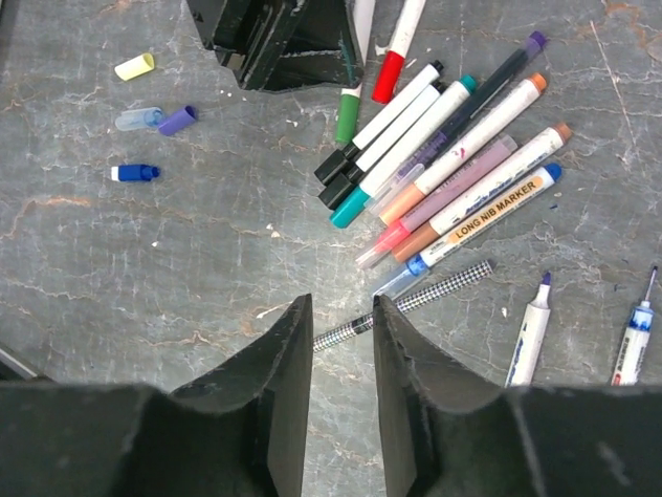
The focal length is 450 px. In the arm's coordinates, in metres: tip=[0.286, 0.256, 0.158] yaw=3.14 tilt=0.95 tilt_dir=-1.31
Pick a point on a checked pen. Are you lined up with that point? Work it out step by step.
Checked pen: at (429, 292)
Spot straight below the gripper: (424, 281)
Error right in the image ≈ 0.003 m
Error up in the image ≈ -0.007 m
Image right, in the arm's axes = (cos(yaw), sin(yaw)) = (cos(3.14), sin(3.14)) = (-1.000, 0.002)
Image up, in the arm's axes = (-sin(yaw), cos(yaw)) = (-0.002, -1.000)
Move = error right × image right + error up × image up = 0.003 × (-1.000, 0.002) + (-0.007) × (-0.002, -1.000) = (-0.003, 0.007) m
New position = tip + move = (0.286, 0.256) + (-0.003, 0.007) = (0.283, 0.263) m
Distance to move = √((-0.003)² + 0.007²) = 0.008 m
Lined up (within 0.02 m)? 0.008 < 0.02, so yes
